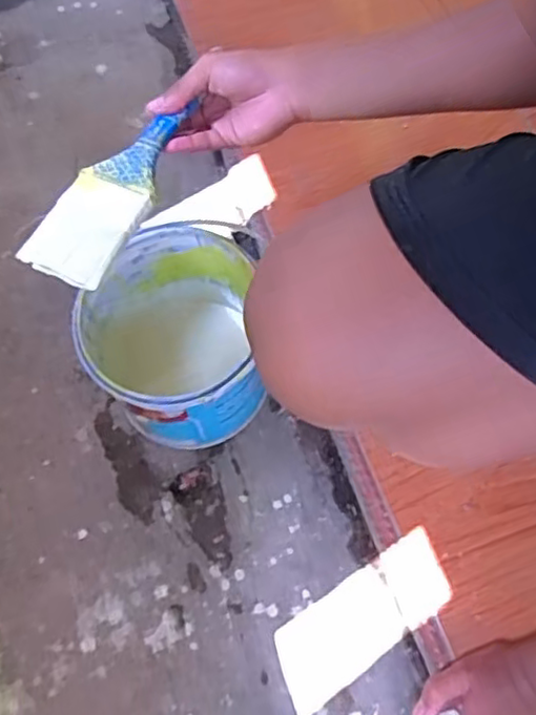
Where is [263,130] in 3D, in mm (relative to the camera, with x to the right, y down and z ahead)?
(-5, -191, 542)

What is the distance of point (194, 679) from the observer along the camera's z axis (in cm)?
71.7

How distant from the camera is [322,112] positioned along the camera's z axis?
20.92 inches

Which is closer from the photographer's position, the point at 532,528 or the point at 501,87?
the point at 501,87

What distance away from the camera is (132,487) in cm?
77.9

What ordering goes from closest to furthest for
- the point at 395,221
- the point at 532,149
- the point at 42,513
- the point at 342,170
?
the point at 395,221
the point at 532,149
the point at 42,513
the point at 342,170

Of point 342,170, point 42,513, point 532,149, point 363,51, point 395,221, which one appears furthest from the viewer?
point 342,170

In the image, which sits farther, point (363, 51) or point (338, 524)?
point (338, 524)

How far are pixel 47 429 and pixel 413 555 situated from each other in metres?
0.42

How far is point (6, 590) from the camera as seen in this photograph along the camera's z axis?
75.2 cm

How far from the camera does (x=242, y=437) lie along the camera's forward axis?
789mm

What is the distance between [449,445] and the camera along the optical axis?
362 mm

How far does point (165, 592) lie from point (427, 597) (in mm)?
261

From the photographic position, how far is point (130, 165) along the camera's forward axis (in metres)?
0.53

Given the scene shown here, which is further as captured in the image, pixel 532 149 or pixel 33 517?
pixel 33 517

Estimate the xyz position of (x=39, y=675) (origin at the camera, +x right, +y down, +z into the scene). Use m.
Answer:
(-0.214, 0.293, 0.724)

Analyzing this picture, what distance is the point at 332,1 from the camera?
3.258ft

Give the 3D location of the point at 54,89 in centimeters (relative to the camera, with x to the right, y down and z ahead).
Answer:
(-30.5, -38.1, 92.1)

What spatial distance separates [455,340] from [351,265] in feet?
0.21

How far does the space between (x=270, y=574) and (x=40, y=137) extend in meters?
0.63

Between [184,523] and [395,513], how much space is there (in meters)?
0.22

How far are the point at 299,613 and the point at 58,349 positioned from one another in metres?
0.40

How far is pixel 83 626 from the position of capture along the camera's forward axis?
0.74 meters
